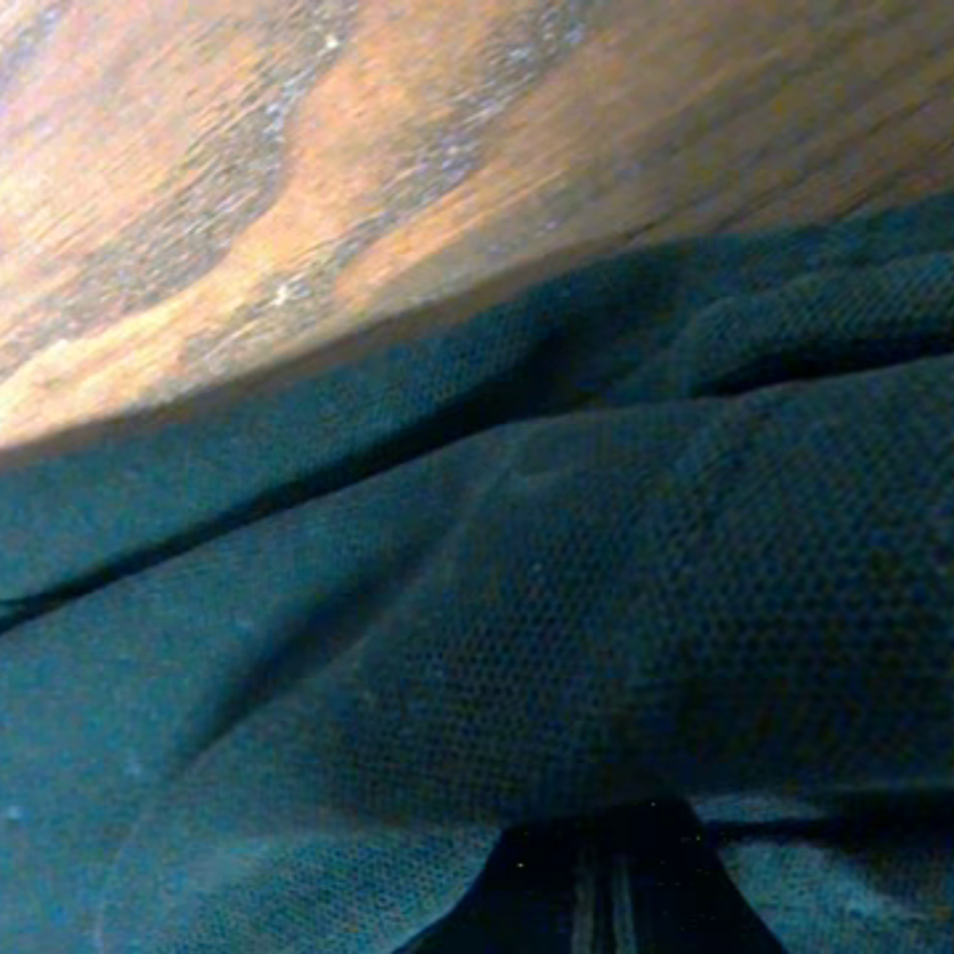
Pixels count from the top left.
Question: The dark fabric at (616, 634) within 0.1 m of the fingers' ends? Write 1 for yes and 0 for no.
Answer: 1

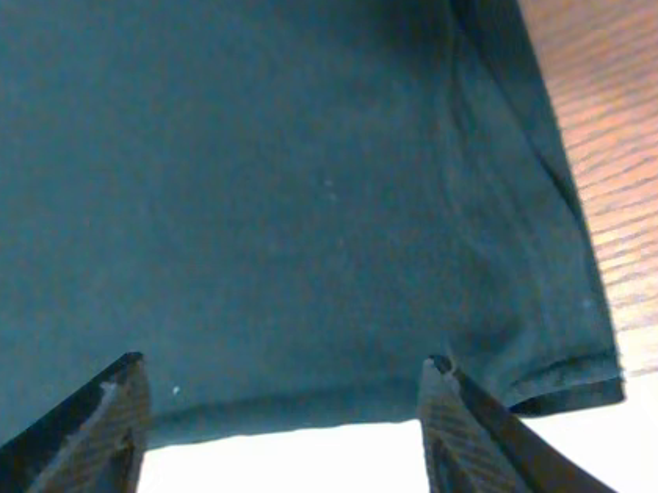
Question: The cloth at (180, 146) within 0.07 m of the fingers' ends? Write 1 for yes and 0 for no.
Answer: 0

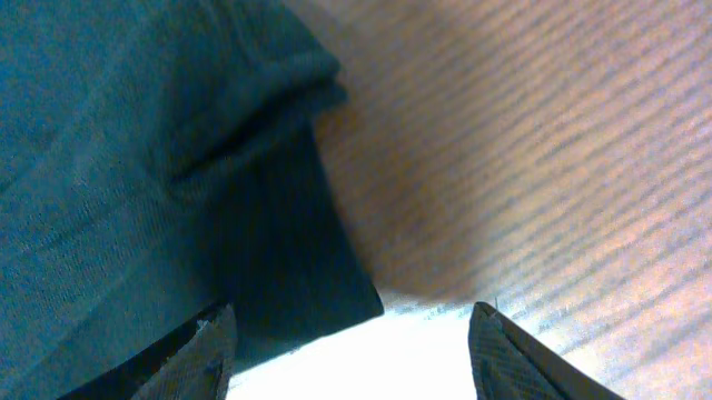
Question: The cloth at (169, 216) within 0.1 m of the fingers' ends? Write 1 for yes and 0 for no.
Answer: 1

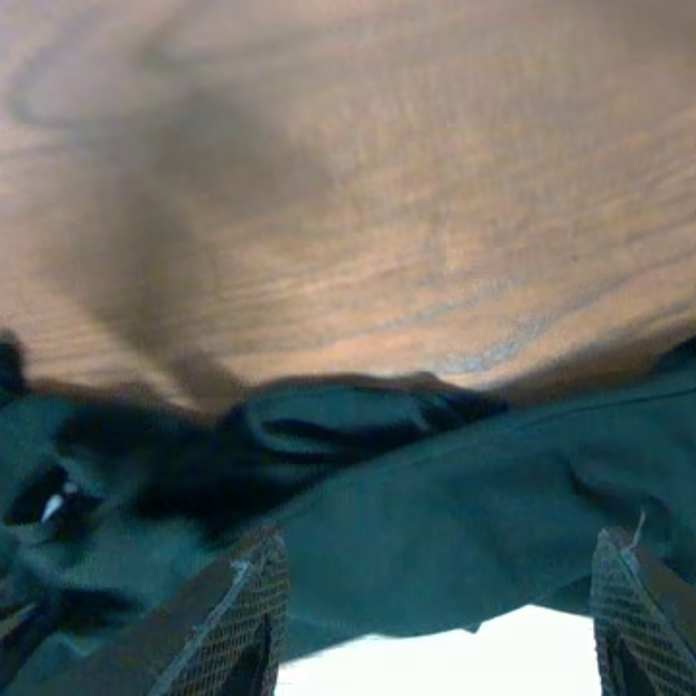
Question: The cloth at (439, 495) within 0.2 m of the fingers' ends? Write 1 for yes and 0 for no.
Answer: 0

